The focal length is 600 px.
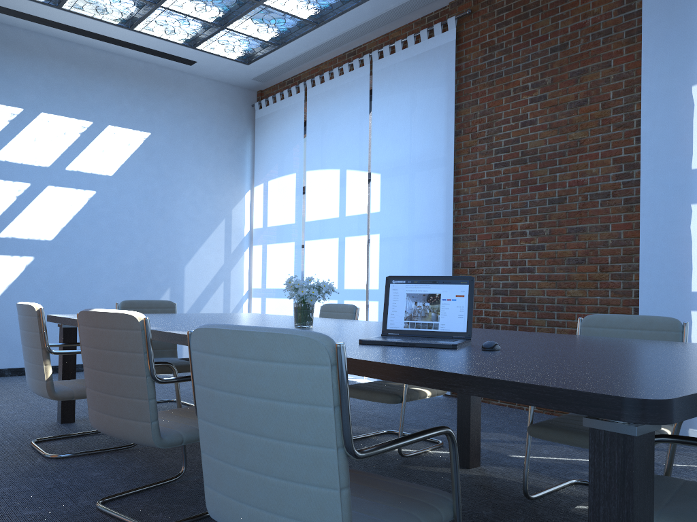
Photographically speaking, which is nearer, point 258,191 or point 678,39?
point 678,39

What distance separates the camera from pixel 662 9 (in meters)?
4.46

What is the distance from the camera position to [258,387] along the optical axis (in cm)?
146

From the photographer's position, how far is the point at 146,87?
7895 millimetres

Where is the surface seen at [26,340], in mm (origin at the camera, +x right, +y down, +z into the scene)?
(-1954, 339, 3657)

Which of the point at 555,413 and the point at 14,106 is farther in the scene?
the point at 14,106

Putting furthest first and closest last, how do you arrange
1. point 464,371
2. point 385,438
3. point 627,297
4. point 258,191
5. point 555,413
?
point 258,191 > point 555,413 > point 627,297 > point 385,438 > point 464,371

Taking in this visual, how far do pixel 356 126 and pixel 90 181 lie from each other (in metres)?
3.34

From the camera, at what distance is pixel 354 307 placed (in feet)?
16.4

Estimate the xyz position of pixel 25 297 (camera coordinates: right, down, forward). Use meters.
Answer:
(-3.73, 0.14, 6.97)

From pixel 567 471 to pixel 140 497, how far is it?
92.5 inches

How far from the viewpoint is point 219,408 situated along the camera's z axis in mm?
1575

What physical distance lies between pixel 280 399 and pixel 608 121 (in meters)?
4.39

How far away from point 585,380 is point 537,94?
14.7 feet

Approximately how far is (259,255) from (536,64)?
15.4ft

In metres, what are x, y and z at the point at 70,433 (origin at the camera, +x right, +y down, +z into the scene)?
(-1.88, 1.01, 4.08)

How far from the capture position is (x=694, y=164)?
4272 millimetres

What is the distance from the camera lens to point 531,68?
212 inches

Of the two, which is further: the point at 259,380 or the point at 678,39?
the point at 678,39

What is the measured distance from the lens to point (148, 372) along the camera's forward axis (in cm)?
246

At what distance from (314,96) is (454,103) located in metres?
2.39

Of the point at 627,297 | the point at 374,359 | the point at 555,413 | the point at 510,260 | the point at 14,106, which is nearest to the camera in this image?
the point at 374,359

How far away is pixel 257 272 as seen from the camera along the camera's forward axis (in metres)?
8.70
